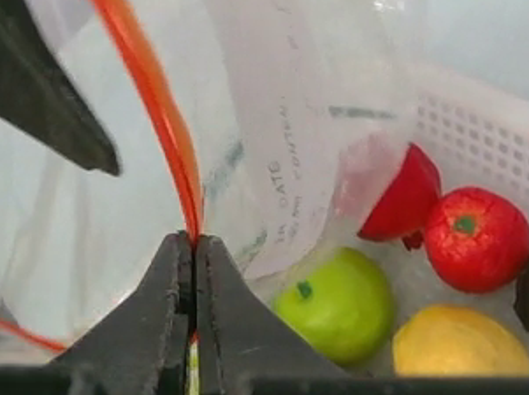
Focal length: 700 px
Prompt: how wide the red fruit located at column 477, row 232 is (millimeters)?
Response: Roughly 64mm.

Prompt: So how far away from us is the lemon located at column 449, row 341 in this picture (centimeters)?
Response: Roughly 38.7cm.

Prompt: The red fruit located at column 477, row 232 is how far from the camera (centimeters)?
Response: Roughly 41.9cm.

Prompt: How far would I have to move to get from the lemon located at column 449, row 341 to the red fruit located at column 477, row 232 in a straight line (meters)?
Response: Roughly 0.072m.

